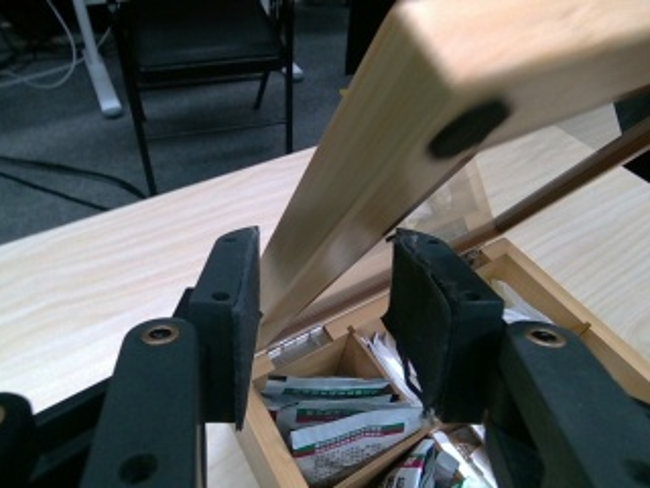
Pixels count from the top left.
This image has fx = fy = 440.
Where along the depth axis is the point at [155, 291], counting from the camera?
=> About 35.6 cm from the camera.
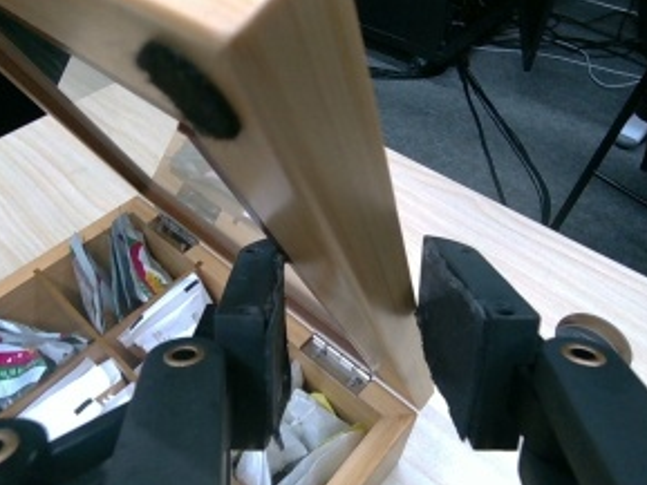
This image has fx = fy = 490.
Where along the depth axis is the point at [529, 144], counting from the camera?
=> About 149.8 cm from the camera.
